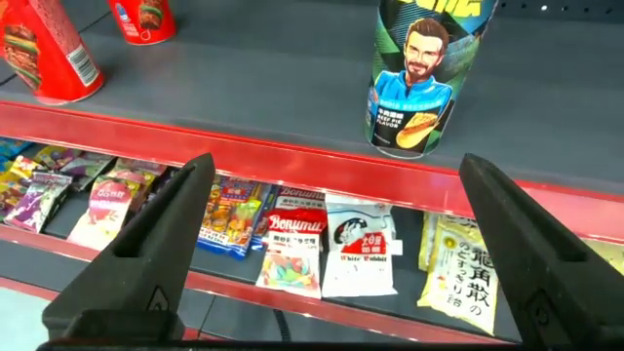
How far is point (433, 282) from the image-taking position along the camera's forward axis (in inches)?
23.67

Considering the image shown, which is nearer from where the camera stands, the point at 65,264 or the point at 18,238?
the point at 18,238

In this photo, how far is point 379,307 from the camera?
59.3 cm

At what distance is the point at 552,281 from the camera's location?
0.253 ft

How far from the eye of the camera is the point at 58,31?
28.9cm

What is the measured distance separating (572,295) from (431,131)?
0.613 ft

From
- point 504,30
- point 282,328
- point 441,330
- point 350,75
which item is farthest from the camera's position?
point 282,328

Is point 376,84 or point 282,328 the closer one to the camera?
point 376,84

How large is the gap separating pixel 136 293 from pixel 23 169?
101.1 centimetres

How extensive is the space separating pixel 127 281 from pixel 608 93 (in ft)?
1.422

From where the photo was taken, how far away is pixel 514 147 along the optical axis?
27.2 cm

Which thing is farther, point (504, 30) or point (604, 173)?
point (504, 30)

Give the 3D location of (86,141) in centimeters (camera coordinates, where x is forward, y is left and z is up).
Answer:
(33.2, 23.4, 3.6)

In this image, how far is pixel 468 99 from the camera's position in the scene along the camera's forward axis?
1.035ft

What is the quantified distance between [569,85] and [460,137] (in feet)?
0.520

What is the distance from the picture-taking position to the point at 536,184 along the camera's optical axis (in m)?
0.253

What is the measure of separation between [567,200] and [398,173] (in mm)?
130

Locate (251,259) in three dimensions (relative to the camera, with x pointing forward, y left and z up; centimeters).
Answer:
(65.0, 12.4, -16.8)

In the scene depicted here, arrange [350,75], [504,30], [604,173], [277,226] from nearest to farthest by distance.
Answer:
[604,173], [350,75], [504,30], [277,226]

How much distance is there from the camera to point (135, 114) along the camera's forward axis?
313mm

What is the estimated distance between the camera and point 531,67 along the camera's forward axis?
352 millimetres

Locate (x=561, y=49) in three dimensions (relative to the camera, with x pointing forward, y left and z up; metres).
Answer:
(0.376, -0.289, 0.149)

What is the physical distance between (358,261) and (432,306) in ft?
0.498
